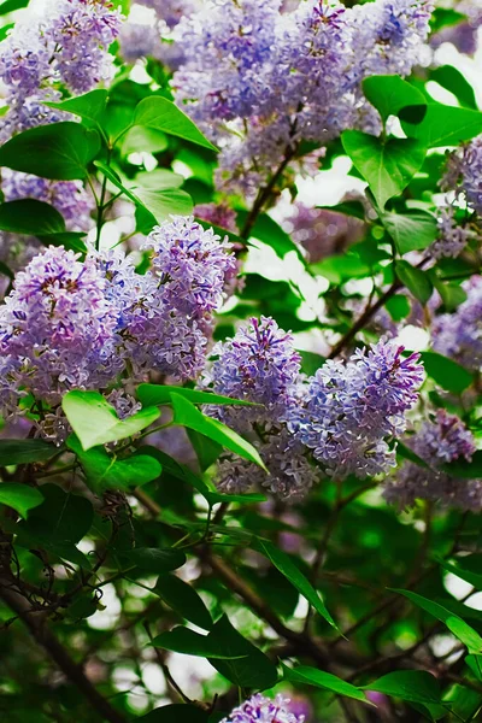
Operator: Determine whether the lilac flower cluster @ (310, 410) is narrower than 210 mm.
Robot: yes
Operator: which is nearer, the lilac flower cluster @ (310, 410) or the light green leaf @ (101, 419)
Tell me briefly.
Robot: I'd say the light green leaf.
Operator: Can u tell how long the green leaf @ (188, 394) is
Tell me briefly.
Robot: It's 82 mm long.
